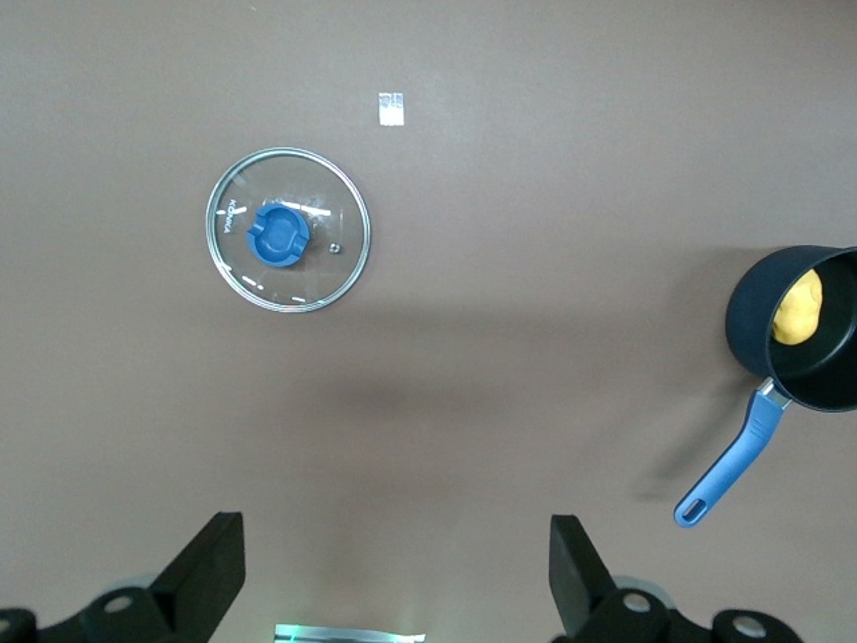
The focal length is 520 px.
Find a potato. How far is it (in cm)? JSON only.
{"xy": [800, 307], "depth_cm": 54.4}
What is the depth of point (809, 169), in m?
0.55
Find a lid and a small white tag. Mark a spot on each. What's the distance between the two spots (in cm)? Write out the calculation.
Lid: at (334, 253), depth ≈ 55.3 cm
Small white tag: at (390, 107), depth ≈ 52.0 cm
Offset across the image ≈ 15.5 cm
Depth offset = 55.3 - 52.0 = 3.3 cm
Total distance = √(offset across the image² + depth offset²) = √(15.5² + 3.3²) = 15.8 cm
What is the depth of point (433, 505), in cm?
63.6
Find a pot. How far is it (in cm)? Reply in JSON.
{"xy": [750, 322], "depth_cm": 54.2}
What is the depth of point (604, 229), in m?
0.56
